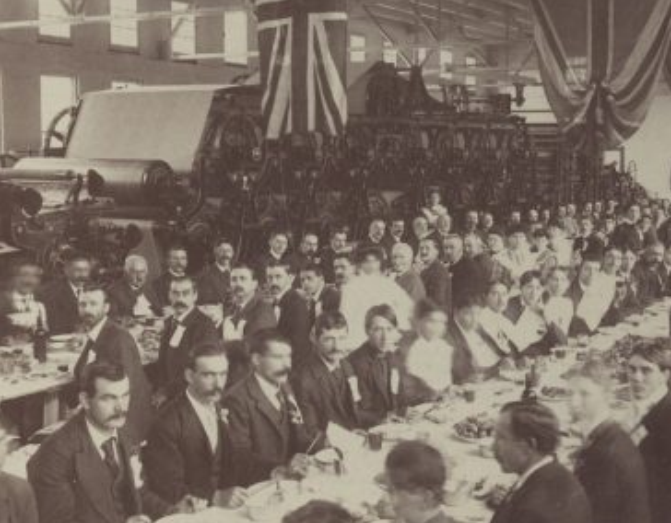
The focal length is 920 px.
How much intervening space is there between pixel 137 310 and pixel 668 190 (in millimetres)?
15937

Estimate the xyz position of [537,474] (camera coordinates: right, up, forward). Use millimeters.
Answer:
(650, -686, 2926)

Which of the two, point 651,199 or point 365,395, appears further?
point 651,199

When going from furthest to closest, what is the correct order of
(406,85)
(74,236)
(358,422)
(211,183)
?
(406,85) → (211,183) → (74,236) → (358,422)

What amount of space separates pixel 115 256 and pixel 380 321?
245cm

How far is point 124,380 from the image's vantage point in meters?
3.65

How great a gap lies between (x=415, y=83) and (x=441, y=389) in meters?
8.01

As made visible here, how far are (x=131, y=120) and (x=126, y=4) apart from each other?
296cm

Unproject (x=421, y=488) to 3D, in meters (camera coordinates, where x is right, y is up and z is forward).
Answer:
(0.25, -0.67, 2.69)

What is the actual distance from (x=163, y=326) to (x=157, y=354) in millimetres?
231

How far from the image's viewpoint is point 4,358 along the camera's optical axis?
5612 millimetres

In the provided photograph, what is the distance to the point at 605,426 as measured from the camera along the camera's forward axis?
334cm

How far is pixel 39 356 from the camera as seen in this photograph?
5.80 m

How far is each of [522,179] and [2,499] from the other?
44.2 feet

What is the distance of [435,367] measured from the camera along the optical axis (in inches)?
236

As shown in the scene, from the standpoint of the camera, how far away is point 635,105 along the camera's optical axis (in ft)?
24.4

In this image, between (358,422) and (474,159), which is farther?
(474,159)

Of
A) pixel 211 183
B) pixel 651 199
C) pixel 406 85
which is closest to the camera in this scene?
pixel 211 183

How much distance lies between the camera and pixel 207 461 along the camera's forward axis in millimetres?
4187

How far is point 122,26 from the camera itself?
12647 millimetres

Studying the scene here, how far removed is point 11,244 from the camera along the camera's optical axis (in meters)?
4.99

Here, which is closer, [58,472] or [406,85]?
[58,472]

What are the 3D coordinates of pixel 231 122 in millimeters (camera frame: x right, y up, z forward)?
(-1147, 1548, 10359)
